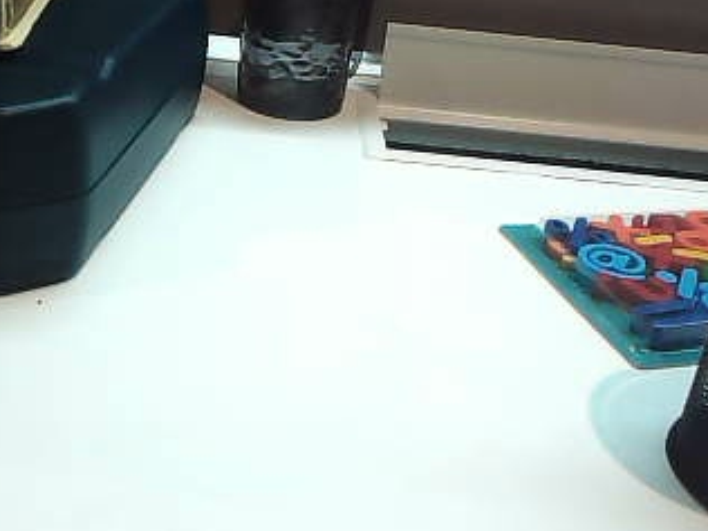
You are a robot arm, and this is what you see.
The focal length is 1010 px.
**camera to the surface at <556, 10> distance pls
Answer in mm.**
719 millimeters.

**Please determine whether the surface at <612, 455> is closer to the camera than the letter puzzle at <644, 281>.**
Yes.

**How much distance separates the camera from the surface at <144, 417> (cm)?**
37.9 centimeters.

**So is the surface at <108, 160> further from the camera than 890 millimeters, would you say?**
No.

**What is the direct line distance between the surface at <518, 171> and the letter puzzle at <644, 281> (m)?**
0.149 meters.

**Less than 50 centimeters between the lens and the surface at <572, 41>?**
No.

